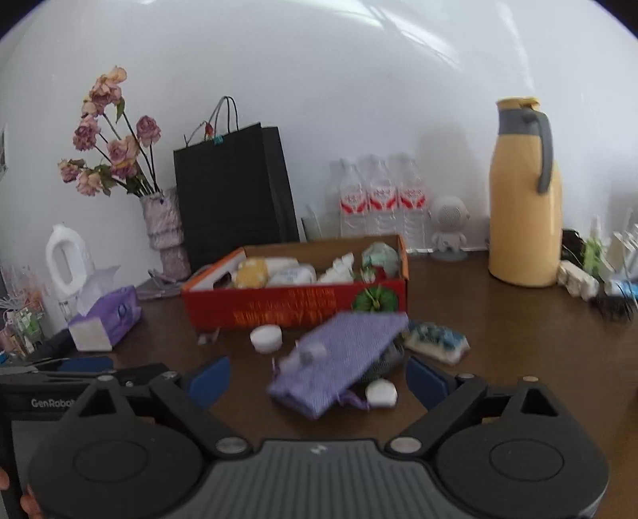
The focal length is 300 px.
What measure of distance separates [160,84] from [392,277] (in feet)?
2.66

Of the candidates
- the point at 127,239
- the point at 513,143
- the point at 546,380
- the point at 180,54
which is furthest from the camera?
the point at 127,239

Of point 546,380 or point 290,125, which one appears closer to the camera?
point 546,380

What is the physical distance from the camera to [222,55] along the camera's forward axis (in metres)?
0.55

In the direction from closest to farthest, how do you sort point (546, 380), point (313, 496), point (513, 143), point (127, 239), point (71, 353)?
point (313, 496) → point (546, 380) → point (513, 143) → point (71, 353) → point (127, 239)

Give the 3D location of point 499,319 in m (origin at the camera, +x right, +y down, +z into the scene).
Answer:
(0.239, 0.043, 0.347)

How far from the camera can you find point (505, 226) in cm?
41.4

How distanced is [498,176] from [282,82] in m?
0.50

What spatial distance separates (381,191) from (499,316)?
0.34 m

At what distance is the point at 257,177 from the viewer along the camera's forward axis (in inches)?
21.85

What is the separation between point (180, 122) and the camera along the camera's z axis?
25.35 inches

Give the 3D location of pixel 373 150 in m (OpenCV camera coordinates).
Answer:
(0.114, -0.295, 0.588)

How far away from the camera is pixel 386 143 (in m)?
0.57

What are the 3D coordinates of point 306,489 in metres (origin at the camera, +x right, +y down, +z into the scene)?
(-0.003, 0.036, 0.044)

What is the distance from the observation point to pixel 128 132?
2.201 feet

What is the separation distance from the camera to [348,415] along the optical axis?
0.25 meters

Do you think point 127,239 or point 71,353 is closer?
point 71,353

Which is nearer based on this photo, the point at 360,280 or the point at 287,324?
the point at 287,324

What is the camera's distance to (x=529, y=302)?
366 mm

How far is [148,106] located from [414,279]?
84.9cm

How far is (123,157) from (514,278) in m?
0.81

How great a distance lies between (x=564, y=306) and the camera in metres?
0.33

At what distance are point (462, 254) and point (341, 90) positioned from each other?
440mm
